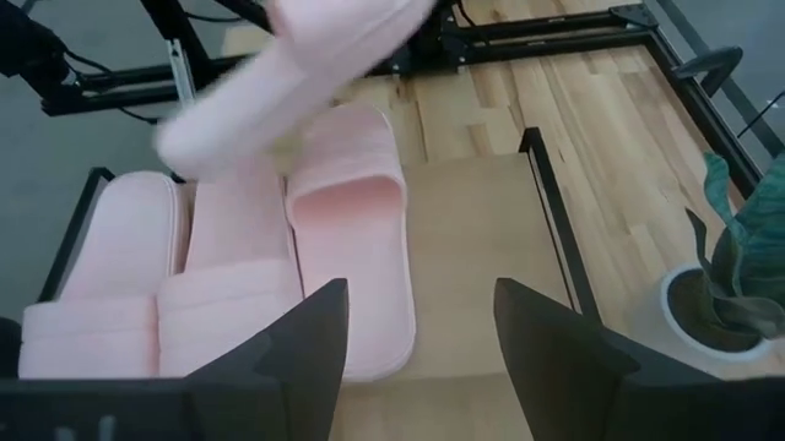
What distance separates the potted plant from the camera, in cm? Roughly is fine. 30
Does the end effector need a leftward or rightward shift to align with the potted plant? right
